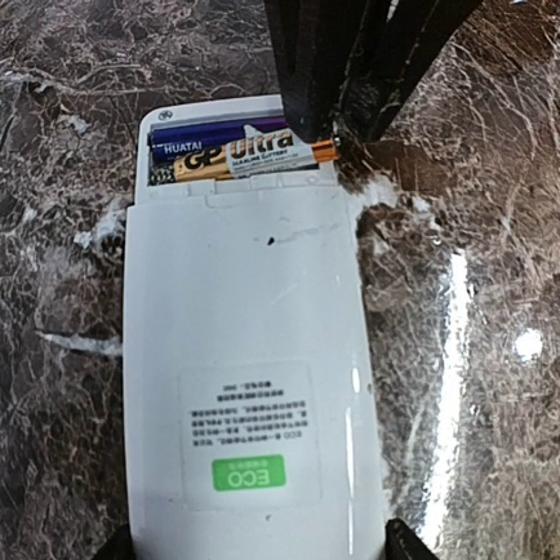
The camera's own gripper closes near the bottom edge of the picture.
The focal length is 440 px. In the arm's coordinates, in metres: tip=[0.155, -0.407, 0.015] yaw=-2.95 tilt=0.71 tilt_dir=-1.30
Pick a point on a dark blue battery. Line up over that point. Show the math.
Dark blue battery: pixel (173, 142)
Spot straight below the gripper: (263, 546)
Gap right in the image ~ -0.021 m
Gap up in the image ~ 0.102 m
Image right, in the arm's axes = (cos(yaw), sin(yaw)) = (cos(-2.95), sin(-2.95)) = (-0.982, -0.190)
Image up, in the arm's axes = (-sin(yaw), cos(yaw)) = (0.190, -0.982)
Move = gap right * image right + gap up * image up = -0.021 * (-0.982, -0.190) + 0.102 * (0.190, -0.982) = (0.040, -0.096) m
New position = tip + move = (0.155, -0.407) + (0.040, -0.096) = (0.195, -0.503) m
Length of the move = sqrt(0.040**2 + (-0.096)**2) = 0.104 m
Already lined up (within 0.02 m)? 0.104 >= 0.02, so no
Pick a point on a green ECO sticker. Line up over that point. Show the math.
Green ECO sticker: pixel (261, 471)
Spot straight below the gripper: (263, 546)
Gap right in the image ~ 0.001 m
Gap up in the image ~ 0.019 m
Image right, in the arm's axes = (cos(yaw), sin(yaw)) = (cos(-2.95), sin(-2.95)) = (-0.982, -0.190)
Image up, in the arm's axes = (-sin(yaw), cos(yaw)) = (0.190, -0.982)
Move = gap right * image right + gap up * image up = 0.001 * (-0.982, -0.190) + 0.019 * (0.190, -0.982) = (0.003, -0.019) m
New position = tip + move = (0.155, -0.407) + (0.003, -0.019) = (0.158, -0.426) m
Length of the move = sqrt(0.003**2 + (-0.019)**2) = 0.019 m
Already lined up (within 0.02 m)? 0.019 < 0.02, so yes
